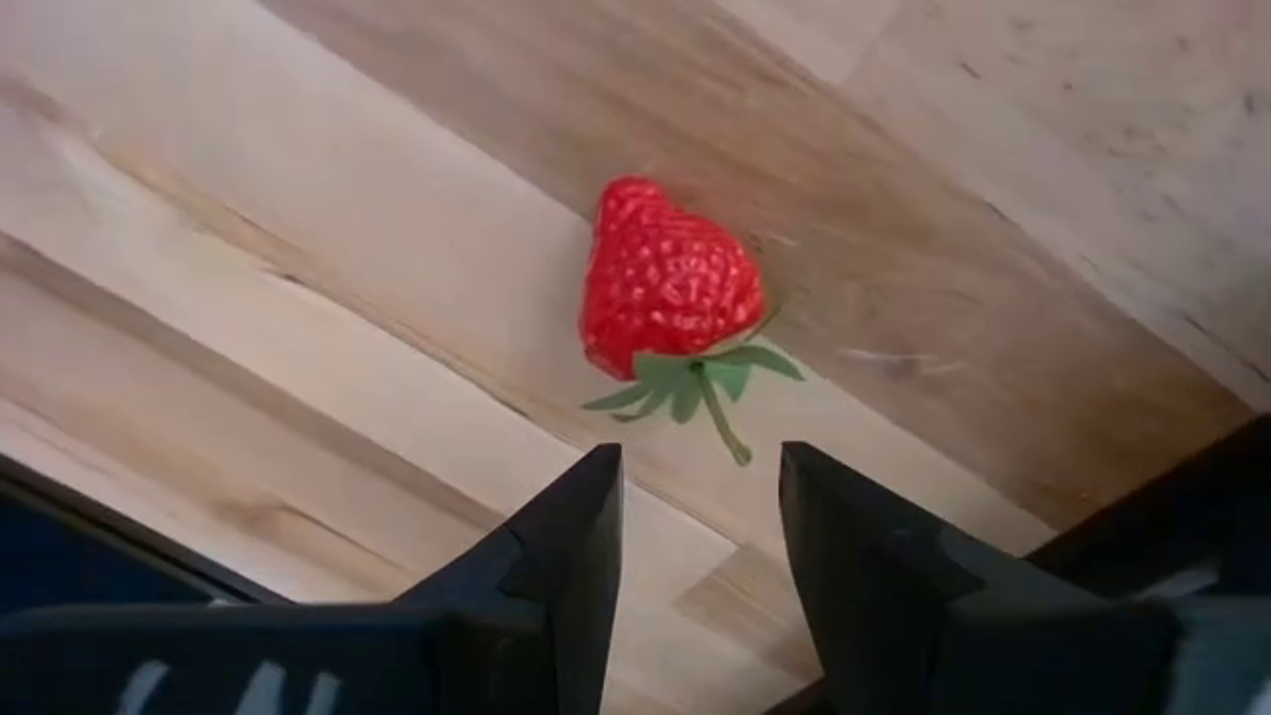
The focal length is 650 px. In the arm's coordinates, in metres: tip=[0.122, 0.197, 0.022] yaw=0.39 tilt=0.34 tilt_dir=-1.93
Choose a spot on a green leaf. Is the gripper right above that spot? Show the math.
Green leaf: at (743, 356)
Going straight down, the gripper lands at: (730, 371)
Error right in the picture ≈ 0.002 m
Error up in the picture ≈ 0.003 m
Picture right, in the arm's axes = (cos(yaw), sin(yaw)) = (cos(0.39), sin(0.39)) = (0.925, 0.380)
Picture up, in the arm's axes = (-sin(yaw), cos(yaw)) = (-0.380, 0.925)
Move = error right × picture right + error up × picture up = 0.002 × (0.925, 0.380) + 0.003 × (-0.380, 0.925) = (0.001, 0.004) m
Goal = tip + move = (0.122, 0.197) + (0.001, 0.004) = (0.123, 0.201) m
Distance to move = √(0.001² + 0.004²) = 0.004 m
Lined up (within 0.02 m)? 0.004 < 0.02, so yes
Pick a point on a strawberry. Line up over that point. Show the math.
Strawberry: at (672, 286)
Going straight down, the gripper lands at: (730, 371)
Error right in the picture ≈ -0.011 m
Error up in the picture ≈ 0.024 m
Picture right, in the arm's axes = (cos(yaw), sin(yaw)) = (cos(0.39), sin(0.39)) = (0.925, 0.380)
Picture up, in the arm's axes = (-sin(yaw), cos(yaw)) = (-0.380, 0.925)
Move = error right × picture right + error up × picture up = -0.011 × (0.925, 0.380) + 0.024 × (-0.380, 0.925) = (-0.019, 0.018) m
Goal = tip + move = (0.122, 0.197) + (-0.019, 0.018) = (0.103, 0.215) m
Distance to move = √((-0.019)² + 0.018²) = 0.026 m
Lined up before the move (within 0.02 m)? 0.026 ≥ 0.02, so no
